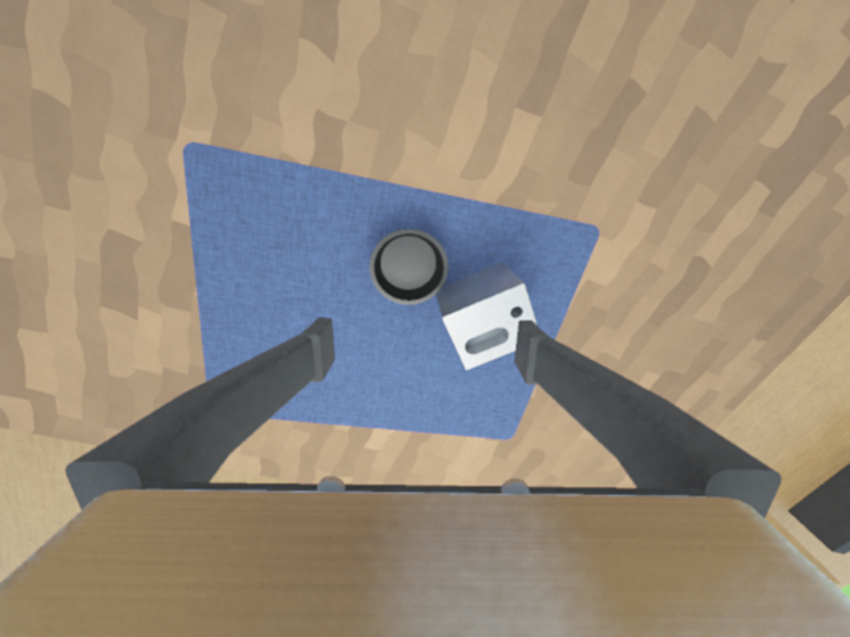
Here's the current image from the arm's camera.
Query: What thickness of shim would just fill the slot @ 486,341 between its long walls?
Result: 18 millimeters.
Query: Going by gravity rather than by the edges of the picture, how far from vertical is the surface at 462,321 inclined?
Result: 90°.
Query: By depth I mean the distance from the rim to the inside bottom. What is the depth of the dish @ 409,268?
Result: 15 millimeters.
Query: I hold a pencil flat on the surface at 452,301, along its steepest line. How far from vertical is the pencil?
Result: 0°.
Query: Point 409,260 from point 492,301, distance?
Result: 87 millimeters.
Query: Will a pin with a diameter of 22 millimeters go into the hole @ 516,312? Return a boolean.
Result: False
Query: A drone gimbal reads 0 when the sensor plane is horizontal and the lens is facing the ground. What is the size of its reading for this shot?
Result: 27°.
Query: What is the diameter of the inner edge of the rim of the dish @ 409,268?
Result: 62 millimeters.
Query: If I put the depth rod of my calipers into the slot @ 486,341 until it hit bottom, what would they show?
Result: 17 millimeters.
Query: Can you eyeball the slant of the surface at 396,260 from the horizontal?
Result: 0°.
